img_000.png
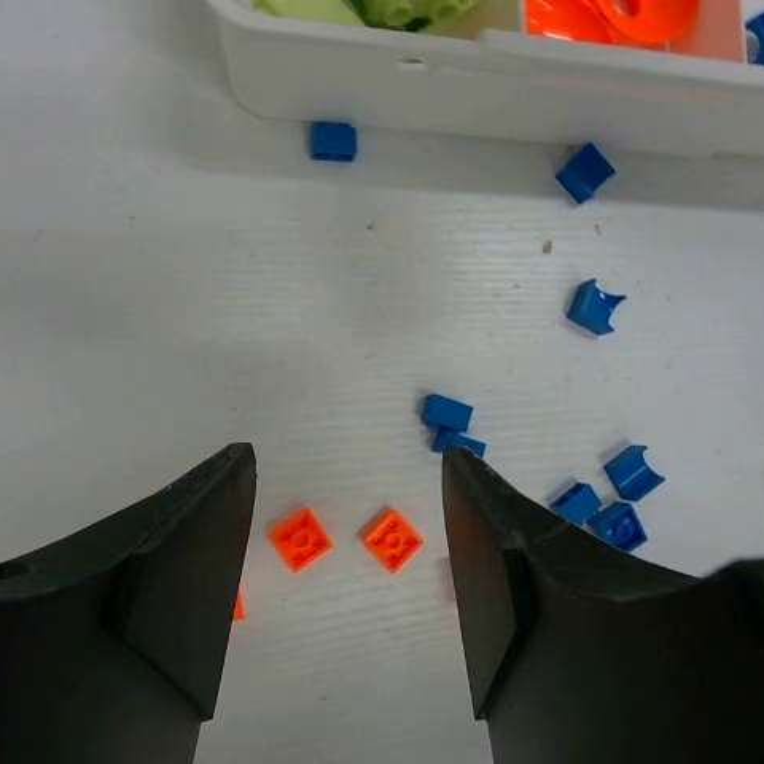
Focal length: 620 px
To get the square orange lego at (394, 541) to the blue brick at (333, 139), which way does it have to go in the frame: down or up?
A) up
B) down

A

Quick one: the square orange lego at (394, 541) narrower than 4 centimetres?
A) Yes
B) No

A

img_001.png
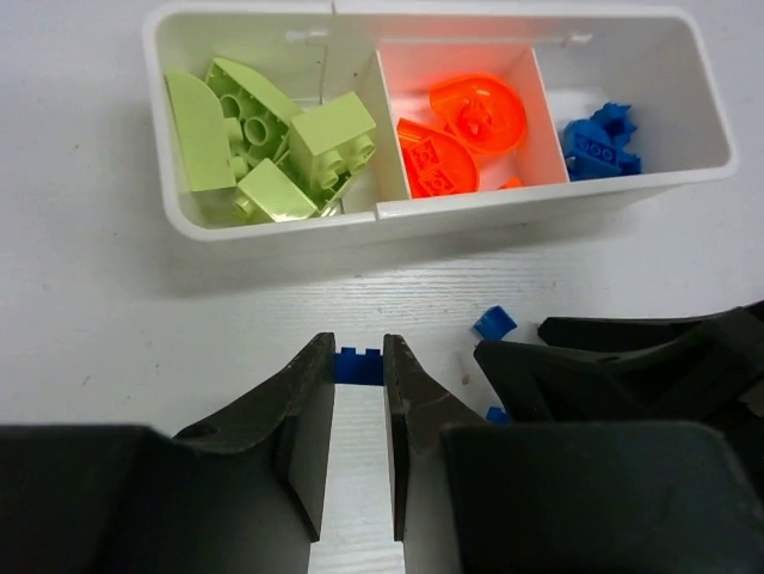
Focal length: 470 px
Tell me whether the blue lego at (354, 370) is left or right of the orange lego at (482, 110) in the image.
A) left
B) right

A

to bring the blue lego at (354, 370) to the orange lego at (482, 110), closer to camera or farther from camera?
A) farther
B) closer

A

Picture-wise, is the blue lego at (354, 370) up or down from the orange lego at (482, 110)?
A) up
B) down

B

